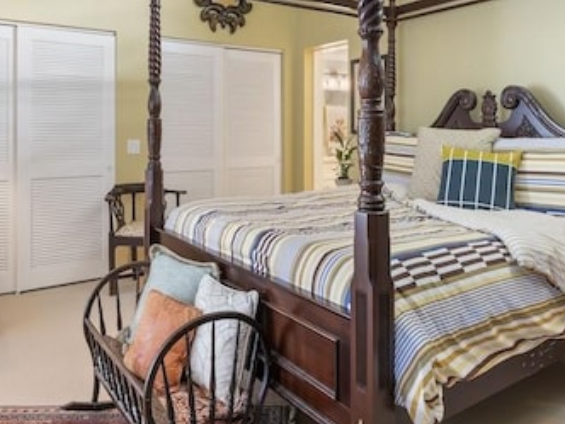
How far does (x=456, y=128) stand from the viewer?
3.61 meters

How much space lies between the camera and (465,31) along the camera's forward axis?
363cm

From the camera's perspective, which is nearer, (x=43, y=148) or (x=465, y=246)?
(x=465, y=246)

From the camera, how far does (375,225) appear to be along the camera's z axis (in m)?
1.54

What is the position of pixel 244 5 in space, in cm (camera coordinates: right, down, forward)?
(-36, -196, 487)

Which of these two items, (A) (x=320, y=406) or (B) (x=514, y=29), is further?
(B) (x=514, y=29)

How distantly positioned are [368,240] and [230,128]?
368 centimetres

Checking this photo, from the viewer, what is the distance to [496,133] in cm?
316

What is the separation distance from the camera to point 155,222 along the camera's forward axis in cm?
303

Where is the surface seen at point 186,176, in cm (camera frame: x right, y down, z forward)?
(-86, -34, 484)

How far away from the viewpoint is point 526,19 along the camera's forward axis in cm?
324

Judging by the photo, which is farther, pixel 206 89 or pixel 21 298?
pixel 206 89

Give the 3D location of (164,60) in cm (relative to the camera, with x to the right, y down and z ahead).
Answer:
(-102, -132, 454)

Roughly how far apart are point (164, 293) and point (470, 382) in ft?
3.98

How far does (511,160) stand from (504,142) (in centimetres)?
32

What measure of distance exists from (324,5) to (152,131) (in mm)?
1687

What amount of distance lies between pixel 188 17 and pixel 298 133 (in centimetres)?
156

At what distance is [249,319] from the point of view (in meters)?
1.91

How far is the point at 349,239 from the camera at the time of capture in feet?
6.75

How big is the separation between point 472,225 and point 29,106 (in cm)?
336

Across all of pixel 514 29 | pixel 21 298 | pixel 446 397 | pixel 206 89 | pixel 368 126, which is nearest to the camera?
pixel 368 126

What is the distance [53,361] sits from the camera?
3.08 metres

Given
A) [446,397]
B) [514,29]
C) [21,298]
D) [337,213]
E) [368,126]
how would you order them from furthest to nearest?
1. [21,298]
2. [514,29]
3. [337,213]
4. [446,397]
5. [368,126]
